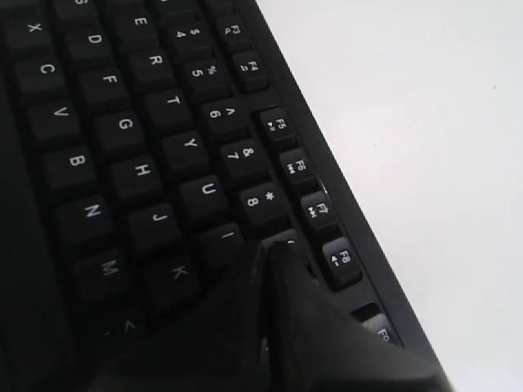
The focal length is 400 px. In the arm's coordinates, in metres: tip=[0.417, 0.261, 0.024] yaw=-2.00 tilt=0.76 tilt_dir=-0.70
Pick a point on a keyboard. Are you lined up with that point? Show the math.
Keyboard: pixel (162, 143)
Going straight down, the gripper lands at: (254, 296)
Offset right in the image ~ -0.034 m
Offset up in the image ~ 0.051 m
Image right, in the arm's axes = (cos(yaw), sin(yaw)) = (cos(-2.00), sin(-2.00)) = (-0.416, -0.909)
Image up, in the arm's axes = (-sin(yaw), cos(yaw)) = (0.909, -0.416)
Move = offset right * image right + offset up * image up = -0.034 * (-0.416, -0.909) + 0.051 * (0.909, -0.416) = (0.061, 0.010) m
Goal = tip + move = (0.417, 0.261) + (0.061, 0.010) = (0.478, 0.271) m
Distance to move = sqrt(0.061**2 + 0.010**2) = 0.062 m
Lined up (within 0.02 m)? 0.062 >= 0.02, so no
